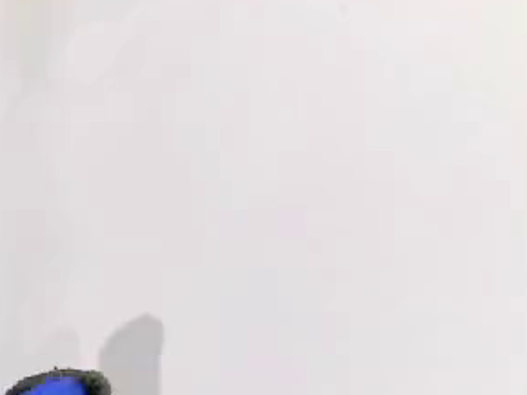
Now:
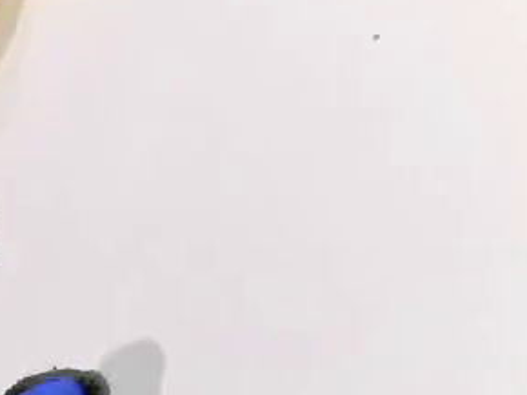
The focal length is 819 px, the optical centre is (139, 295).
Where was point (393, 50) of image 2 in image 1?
out of view
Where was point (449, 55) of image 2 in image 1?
out of view
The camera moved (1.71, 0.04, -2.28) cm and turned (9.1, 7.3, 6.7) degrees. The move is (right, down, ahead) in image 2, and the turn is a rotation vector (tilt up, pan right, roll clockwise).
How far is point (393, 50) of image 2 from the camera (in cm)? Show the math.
Match in image 1: out of view, so can't triangulate
Depth ≈ 14.7 cm
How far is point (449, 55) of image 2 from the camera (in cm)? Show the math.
Match in image 1: out of view, so can't triangulate
Depth ≈ 13.9 cm
